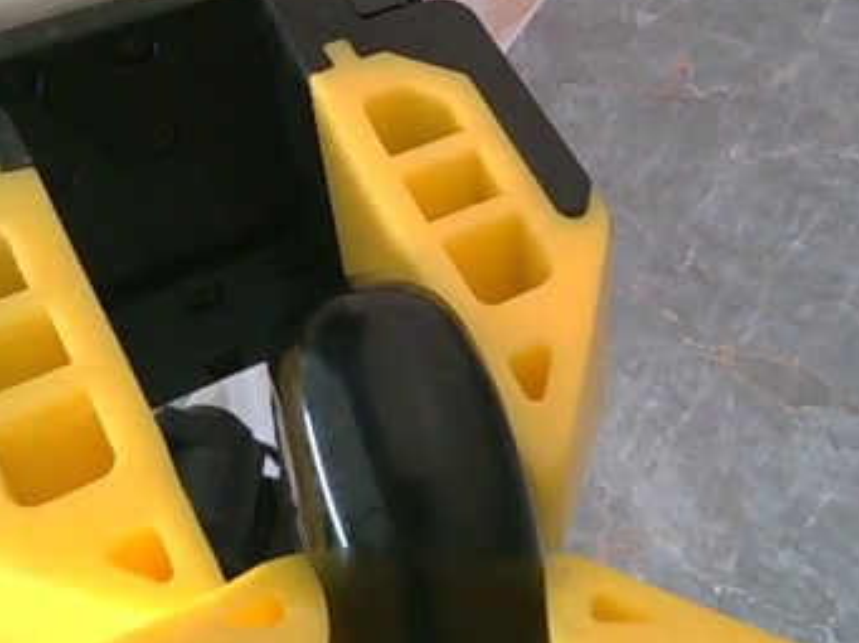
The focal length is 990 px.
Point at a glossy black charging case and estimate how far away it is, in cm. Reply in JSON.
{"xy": [411, 548], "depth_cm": 7.9}
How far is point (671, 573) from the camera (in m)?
0.403
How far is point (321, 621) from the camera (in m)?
0.077
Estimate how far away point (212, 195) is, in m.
0.150
